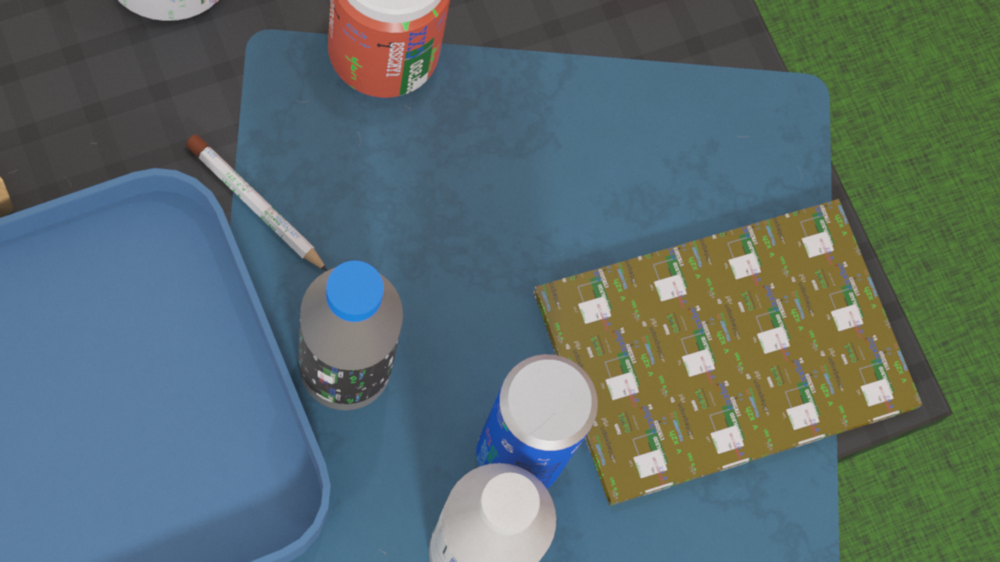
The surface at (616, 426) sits 111.6 cm from the camera.
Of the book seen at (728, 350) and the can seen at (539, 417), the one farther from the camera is the book.
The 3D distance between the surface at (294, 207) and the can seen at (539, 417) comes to 25.0 cm.
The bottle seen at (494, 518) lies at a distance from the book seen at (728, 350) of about 25.5 cm.
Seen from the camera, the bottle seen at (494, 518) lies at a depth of 94.4 cm.
